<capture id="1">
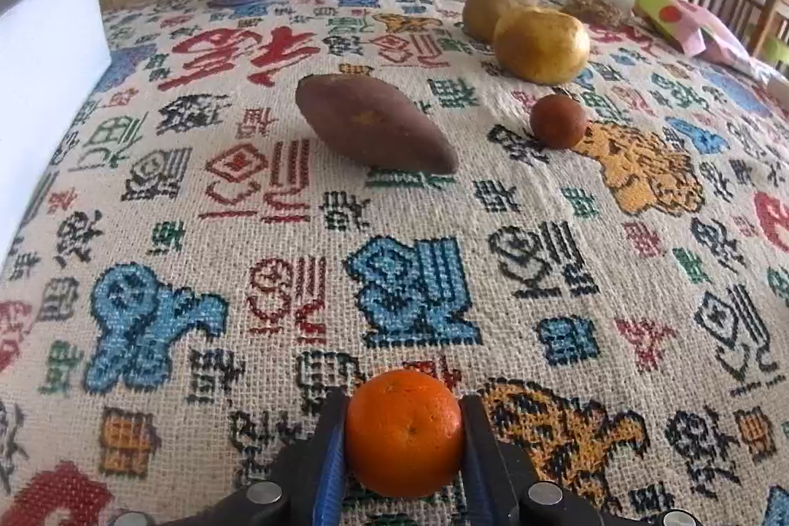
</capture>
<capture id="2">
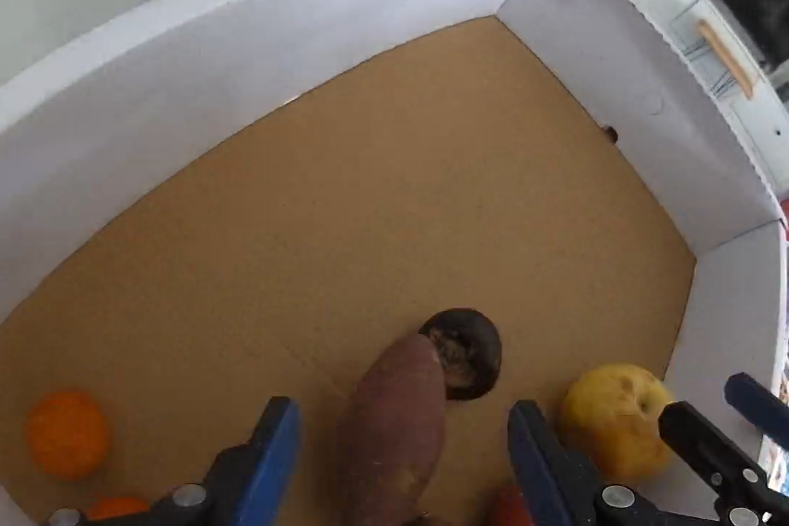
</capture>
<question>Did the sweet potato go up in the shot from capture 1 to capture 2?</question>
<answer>no</answer>
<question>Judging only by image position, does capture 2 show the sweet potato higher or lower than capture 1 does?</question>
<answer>lower</answer>
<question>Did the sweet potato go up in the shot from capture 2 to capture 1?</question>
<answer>yes</answer>
